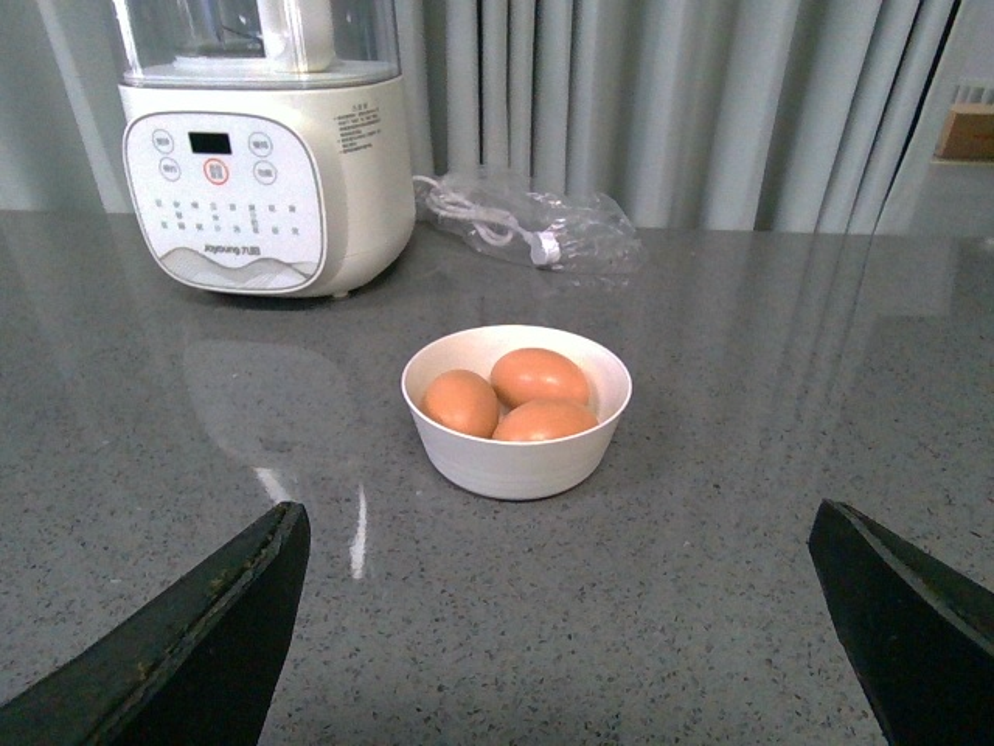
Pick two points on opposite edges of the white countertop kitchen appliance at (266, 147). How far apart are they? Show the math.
Physical size ≈ 21.1 cm
Endpoints: (123, 147), (407, 147)
Size in pixels = 407 - 123 = 284 px
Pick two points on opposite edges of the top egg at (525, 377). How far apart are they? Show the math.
Physical size ≈ 5.2 cm
Endpoints: (491, 379), (584, 375)
Size in pixels = √((584 - 491)² + (379 - 375)²) = 93 px
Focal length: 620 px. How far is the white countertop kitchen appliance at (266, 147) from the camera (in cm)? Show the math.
Distance from the camera = focal length · physical size / size in pixels = 620 · 21.1 / 284 = 46.1 cm
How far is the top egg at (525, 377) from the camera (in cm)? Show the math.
Distance from the camera = focal length · physical size / size in pixels = 620 · 5.2 / 93 = 34.7 cm
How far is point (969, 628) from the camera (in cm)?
7.1
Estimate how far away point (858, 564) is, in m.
0.089
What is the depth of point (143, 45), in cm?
43.5
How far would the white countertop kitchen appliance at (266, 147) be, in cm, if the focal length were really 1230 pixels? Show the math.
Distance from the camera = focal length · physical size / size in pixels = 1230 · 21.1 / 284 = 91.4 cm
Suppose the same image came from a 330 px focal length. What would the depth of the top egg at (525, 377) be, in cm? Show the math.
Distance from the camera = focal length · physical size / size in pixels = 330 · 5.2 / 93 = 18.5 cm
